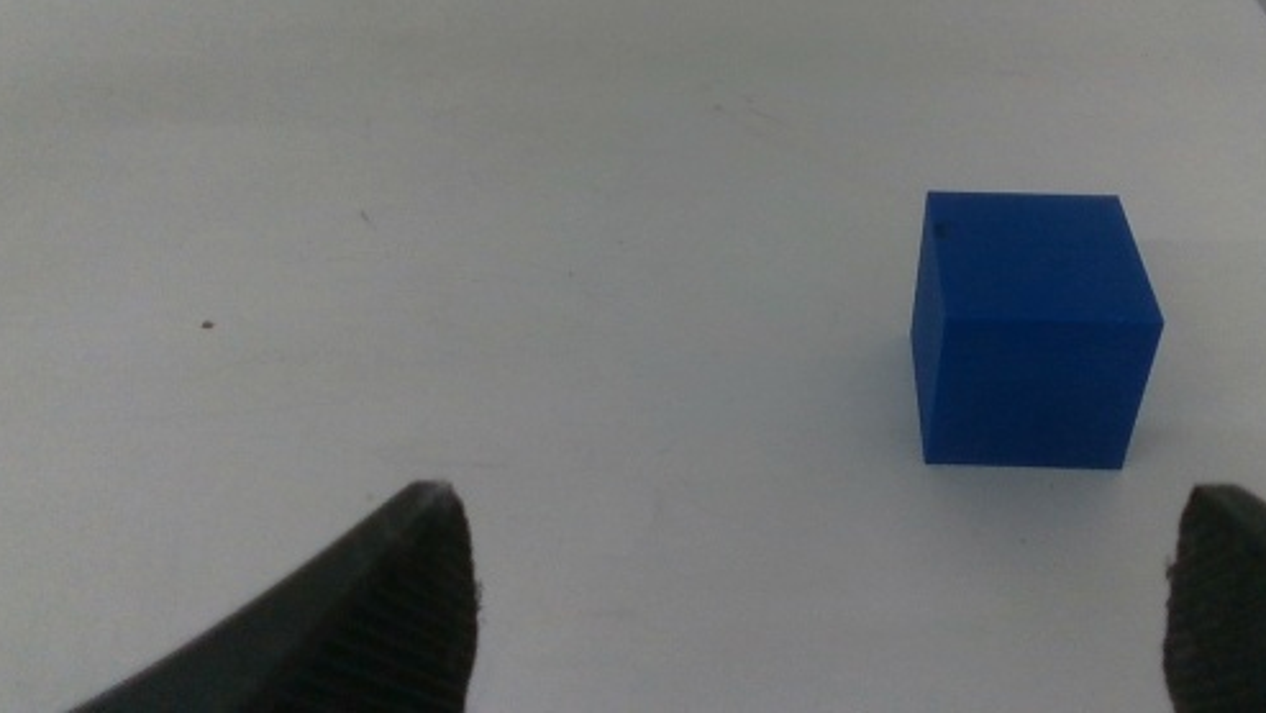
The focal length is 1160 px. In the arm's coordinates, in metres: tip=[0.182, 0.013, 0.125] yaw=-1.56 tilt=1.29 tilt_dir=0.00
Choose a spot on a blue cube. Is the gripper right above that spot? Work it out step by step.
Blue cube: at (1031, 327)
Going straight down, the gripper lands: below the picture
Error right in the picture ≈ 0.056 m
Error up in the picture ≈ 0.131 m
Picture right, in the arm's axes = (cos(yaw), sin(yaw)) = (cos(-1.56), sin(-1.56)) = (0.011, -1.000)
Picture up, in the arm's axes = (-sin(yaw), cos(yaw)) = (1.000, 0.011)
Move = error right × picture right + error up × picture up = 0.056 × (0.011, -1.000) + 0.131 × (1.000, 0.011) = (0.132, -0.055) m
New position = tip + move = (0.182, 0.013) + (0.132, -0.055) = (0.314, -0.042) m
Length of the move = √(0.132² + (-0.055)²) = 0.143 m
Lined up (within 0.02 m)? 0.143 ≥ 0.02, so no
